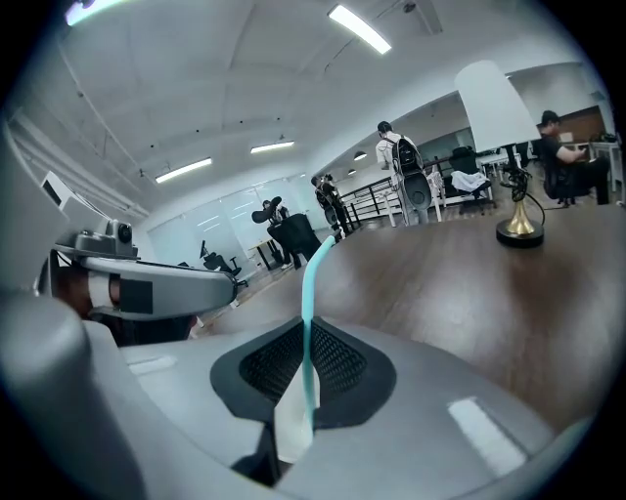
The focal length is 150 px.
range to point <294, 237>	132 cm
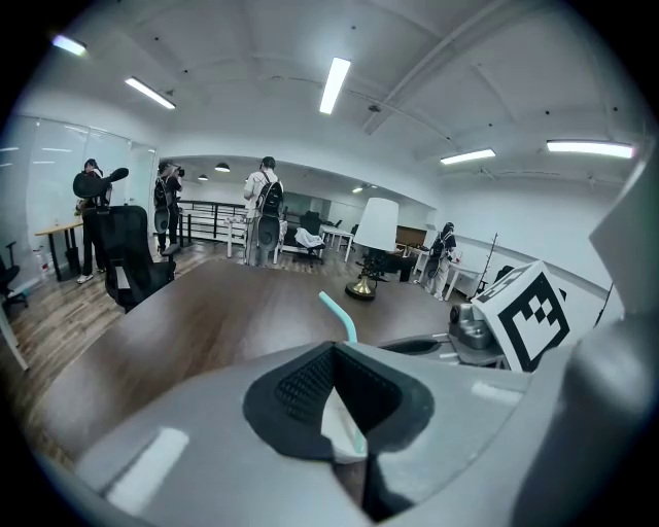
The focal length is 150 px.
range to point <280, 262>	285 cm
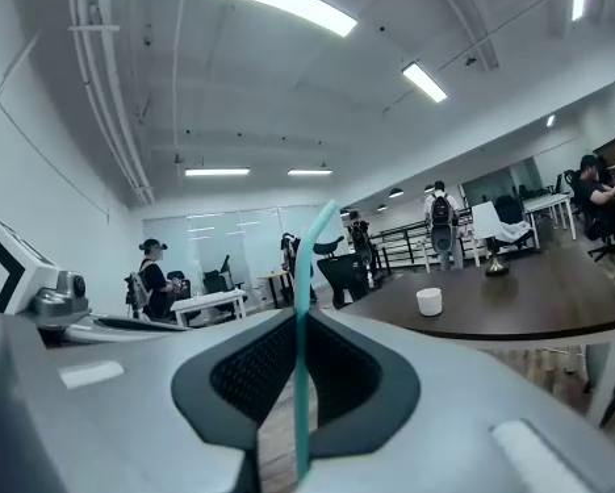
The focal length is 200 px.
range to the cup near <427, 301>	71 cm
